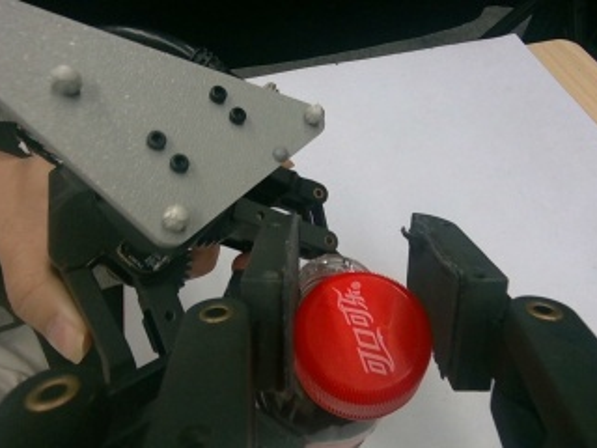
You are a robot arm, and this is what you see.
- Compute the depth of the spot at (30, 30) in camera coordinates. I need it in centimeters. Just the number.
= 8.6
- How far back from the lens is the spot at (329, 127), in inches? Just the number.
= 16.7
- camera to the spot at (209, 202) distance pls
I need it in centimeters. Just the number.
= 9.9
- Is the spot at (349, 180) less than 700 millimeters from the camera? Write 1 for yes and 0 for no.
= 1
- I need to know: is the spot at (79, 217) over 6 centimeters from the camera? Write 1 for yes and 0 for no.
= 1
